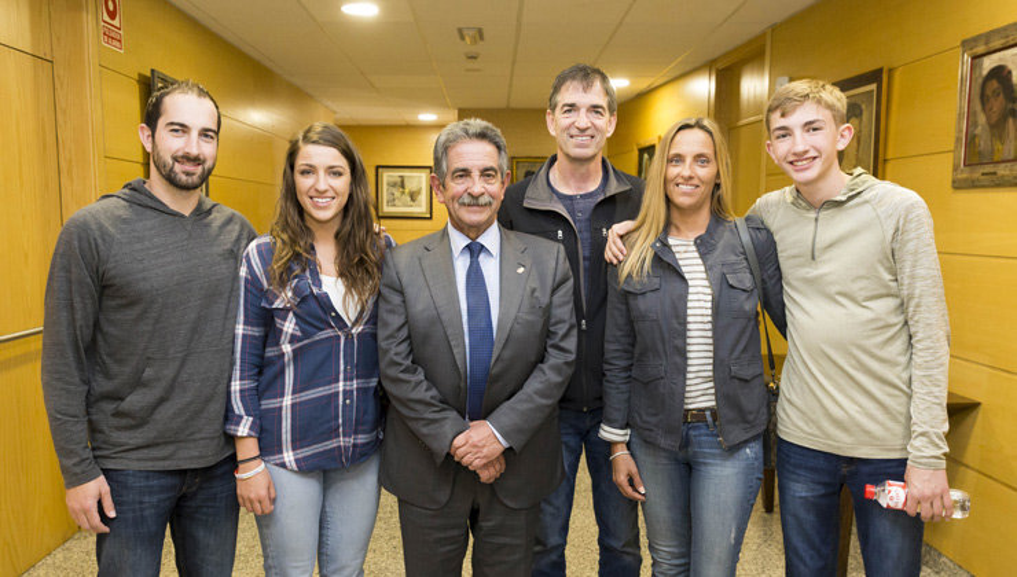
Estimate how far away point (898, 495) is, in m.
1.54
